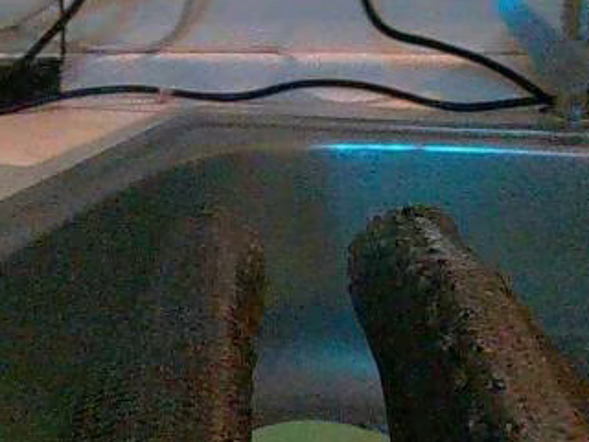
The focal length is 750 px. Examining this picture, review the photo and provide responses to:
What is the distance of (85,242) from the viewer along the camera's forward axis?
1.137 feet

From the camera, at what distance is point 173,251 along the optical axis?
0.294ft

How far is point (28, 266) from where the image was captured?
30.7 cm

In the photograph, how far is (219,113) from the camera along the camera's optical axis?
1.629ft

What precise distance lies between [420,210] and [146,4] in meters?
0.507

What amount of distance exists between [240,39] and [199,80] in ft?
0.142

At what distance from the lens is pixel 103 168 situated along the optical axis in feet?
1.328

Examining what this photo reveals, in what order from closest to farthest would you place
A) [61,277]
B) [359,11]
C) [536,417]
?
[536,417] < [61,277] < [359,11]

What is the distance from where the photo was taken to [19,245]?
0.306m

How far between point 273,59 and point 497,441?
0.494 metres

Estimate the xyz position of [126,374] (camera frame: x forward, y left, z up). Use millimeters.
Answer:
(68, 16, -14)

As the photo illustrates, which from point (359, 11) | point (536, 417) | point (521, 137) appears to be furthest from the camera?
point (359, 11)

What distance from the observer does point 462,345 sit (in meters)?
0.072

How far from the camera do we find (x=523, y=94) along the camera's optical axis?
1.578 ft

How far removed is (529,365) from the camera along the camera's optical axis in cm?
6.8

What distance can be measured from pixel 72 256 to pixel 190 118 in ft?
0.585

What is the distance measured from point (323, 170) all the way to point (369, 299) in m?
0.354

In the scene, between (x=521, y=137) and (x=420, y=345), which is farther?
(x=521, y=137)

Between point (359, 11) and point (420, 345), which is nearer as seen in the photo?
point (420, 345)

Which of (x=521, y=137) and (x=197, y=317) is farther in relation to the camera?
(x=521, y=137)

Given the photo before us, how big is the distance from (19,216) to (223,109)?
0.211 meters

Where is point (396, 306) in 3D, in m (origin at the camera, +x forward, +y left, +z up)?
(0.087, -0.012, -0.010)

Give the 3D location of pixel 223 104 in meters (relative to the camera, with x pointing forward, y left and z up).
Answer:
(0.536, 0.054, 0.086)
